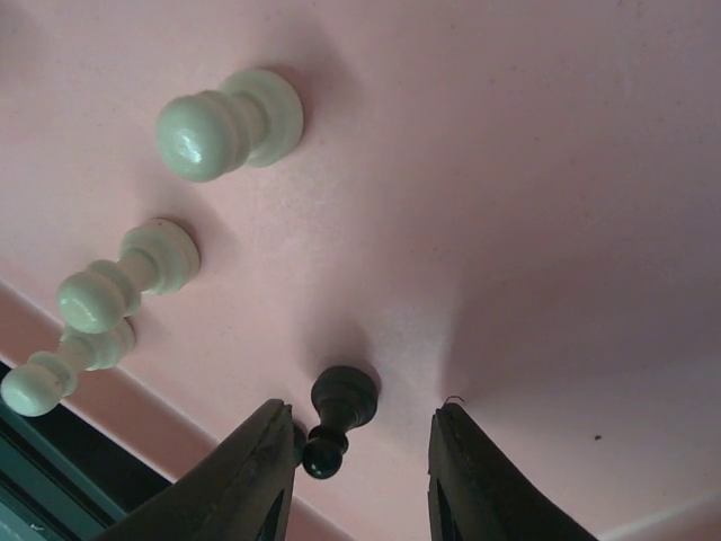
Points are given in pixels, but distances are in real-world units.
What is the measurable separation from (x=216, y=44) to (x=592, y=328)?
0.09 m

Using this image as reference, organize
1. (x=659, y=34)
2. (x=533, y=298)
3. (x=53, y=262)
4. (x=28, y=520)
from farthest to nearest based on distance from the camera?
(x=28, y=520), (x=53, y=262), (x=533, y=298), (x=659, y=34)

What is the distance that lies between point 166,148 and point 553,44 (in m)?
0.06

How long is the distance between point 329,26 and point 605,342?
77mm

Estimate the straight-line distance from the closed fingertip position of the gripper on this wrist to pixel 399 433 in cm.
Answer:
1.6

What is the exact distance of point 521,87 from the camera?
0.07 metres

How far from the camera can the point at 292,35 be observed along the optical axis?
74 mm

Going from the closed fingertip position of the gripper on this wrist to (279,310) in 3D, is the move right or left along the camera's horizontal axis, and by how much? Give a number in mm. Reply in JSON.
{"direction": "left", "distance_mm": 19}

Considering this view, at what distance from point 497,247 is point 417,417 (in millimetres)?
47

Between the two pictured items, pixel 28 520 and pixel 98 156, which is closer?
pixel 98 156

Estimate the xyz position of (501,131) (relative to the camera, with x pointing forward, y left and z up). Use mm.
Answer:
(73, -23, 23)

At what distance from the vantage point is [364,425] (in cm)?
10.9

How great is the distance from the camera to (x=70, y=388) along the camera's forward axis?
0.321 ft

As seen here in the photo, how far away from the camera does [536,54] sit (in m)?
0.07

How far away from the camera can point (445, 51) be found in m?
0.07

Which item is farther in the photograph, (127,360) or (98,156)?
(127,360)

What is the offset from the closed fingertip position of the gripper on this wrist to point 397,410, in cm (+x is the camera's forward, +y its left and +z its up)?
(0.9, -0.7, 0.0)

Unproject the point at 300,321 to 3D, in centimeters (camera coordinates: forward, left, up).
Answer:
(10.0, 1.4, -1.2)

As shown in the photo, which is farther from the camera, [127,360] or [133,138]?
[127,360]

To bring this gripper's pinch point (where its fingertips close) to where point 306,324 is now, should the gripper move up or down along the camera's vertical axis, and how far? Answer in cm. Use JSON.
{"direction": "up", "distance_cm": 2.2}

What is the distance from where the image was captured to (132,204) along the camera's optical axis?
9.6 centimetres

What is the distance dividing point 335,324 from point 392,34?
0.190 feet

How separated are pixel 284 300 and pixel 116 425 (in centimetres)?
6.1

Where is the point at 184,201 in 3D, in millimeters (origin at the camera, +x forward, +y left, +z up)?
(93, 37, 14)

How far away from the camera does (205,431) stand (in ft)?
0.41

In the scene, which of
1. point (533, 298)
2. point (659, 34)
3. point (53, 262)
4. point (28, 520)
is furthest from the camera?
point (28, 520)

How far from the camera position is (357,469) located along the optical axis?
0.383 feet
